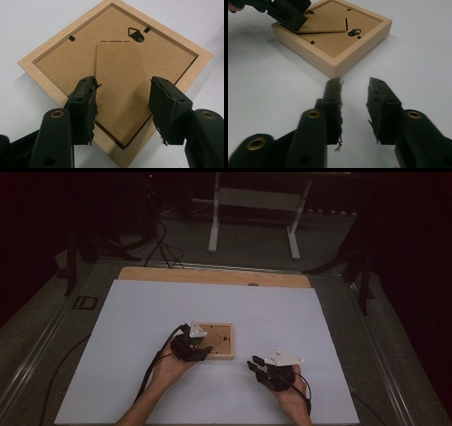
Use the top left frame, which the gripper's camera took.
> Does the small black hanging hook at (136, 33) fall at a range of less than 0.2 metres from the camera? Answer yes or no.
Yes
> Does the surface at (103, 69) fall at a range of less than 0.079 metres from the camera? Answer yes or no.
No
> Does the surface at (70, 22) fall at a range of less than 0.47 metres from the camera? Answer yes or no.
Yes
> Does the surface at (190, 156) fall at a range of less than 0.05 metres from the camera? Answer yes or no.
No
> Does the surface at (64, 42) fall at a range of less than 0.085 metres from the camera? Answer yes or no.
No
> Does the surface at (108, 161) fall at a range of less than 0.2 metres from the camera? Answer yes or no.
Yes
